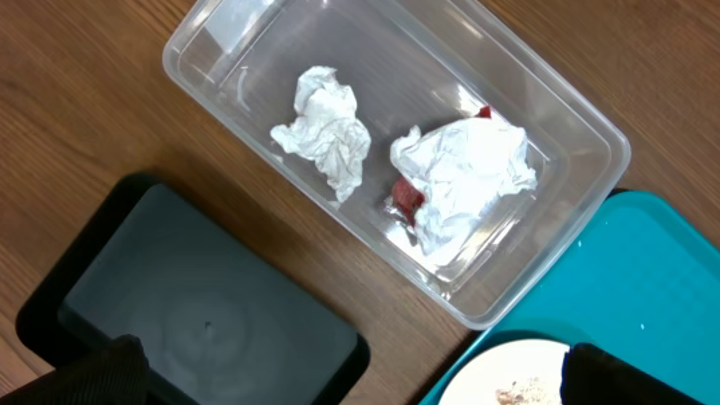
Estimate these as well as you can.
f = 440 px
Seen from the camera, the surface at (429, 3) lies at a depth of 0.381m.
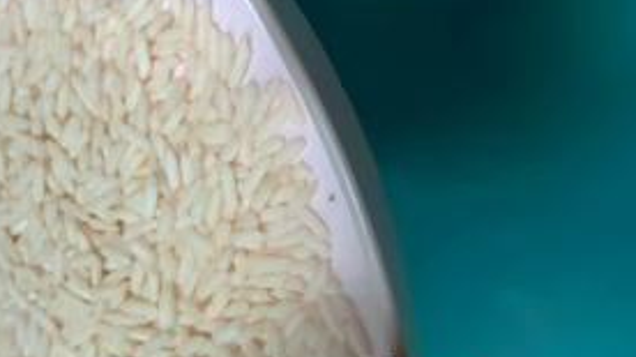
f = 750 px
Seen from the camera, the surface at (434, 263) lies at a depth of 0.220m.
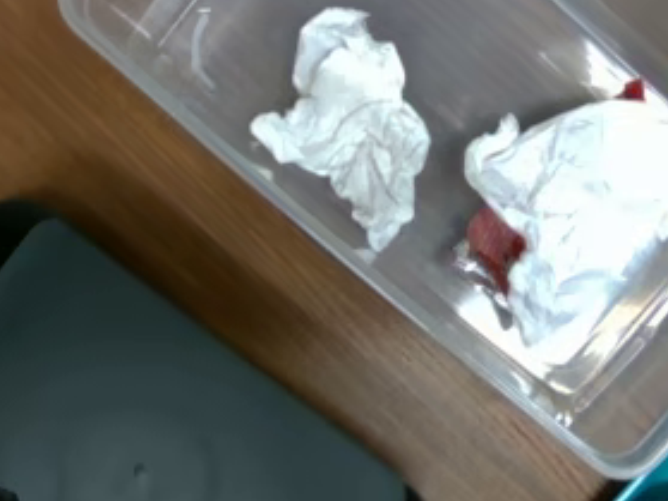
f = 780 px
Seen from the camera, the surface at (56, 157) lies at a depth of 0.427m.
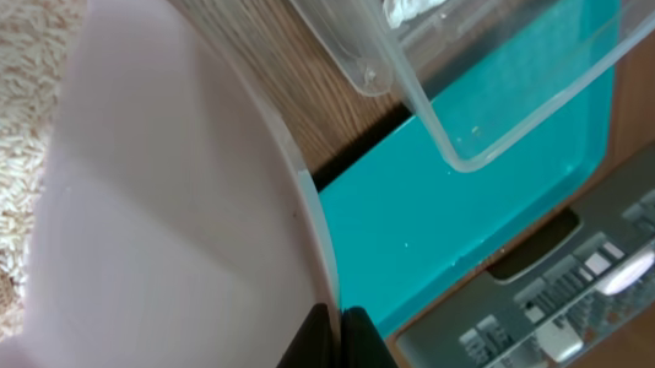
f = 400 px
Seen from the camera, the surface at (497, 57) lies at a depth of 0.304m.
